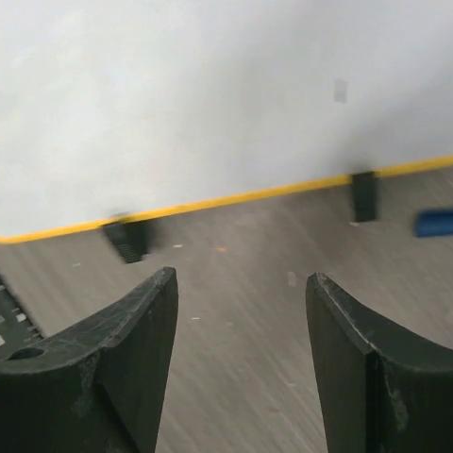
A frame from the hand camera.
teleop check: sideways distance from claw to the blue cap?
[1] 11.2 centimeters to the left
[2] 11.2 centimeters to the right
[2]
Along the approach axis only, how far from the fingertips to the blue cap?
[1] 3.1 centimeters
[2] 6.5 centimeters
[2]
